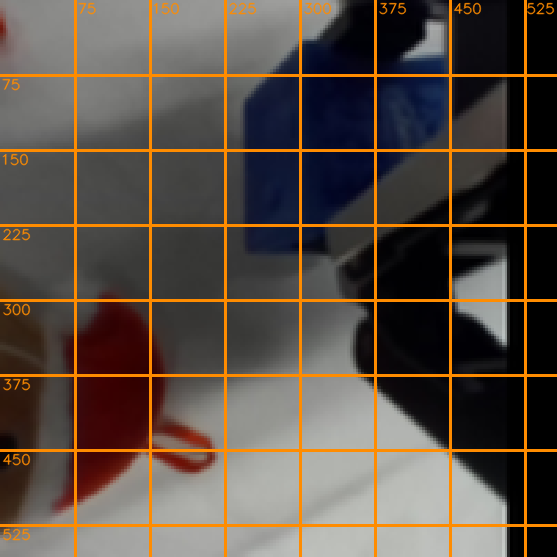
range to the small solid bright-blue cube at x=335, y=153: 13.1 centimetres
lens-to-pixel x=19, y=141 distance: 18.0 centimetres
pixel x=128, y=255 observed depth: 19.4 centimetres
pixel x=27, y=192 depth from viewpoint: 18.1 centimetres
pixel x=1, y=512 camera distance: 12.5 centimetres
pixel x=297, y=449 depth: 21.8 centimetres
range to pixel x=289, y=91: 13.5 centimetres
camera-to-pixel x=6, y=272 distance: 17.9 centimetres
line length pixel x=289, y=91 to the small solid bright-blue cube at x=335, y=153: 2.2 centimetres
